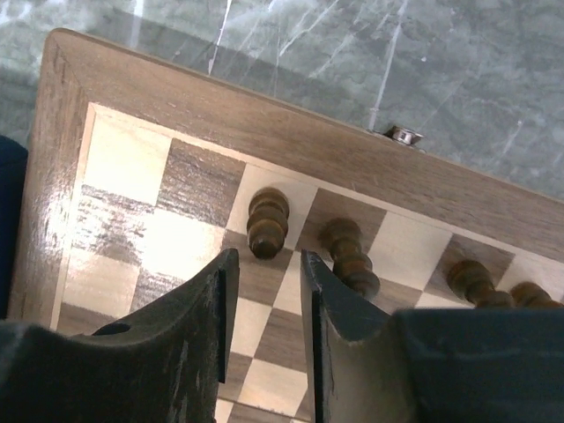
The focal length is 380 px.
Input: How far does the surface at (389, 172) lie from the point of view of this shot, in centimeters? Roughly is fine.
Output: I'd say 15 cm.
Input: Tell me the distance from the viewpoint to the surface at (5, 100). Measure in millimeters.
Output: Roughly 171 mm from the viewpoint.
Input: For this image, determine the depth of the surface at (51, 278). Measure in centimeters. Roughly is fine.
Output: Roughly 17 cm from the viewpoint.
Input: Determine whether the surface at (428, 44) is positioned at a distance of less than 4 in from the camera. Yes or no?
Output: No
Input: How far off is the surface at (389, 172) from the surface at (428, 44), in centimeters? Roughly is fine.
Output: About 6 cm, straight-line.
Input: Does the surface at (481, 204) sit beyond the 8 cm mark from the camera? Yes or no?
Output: Yes
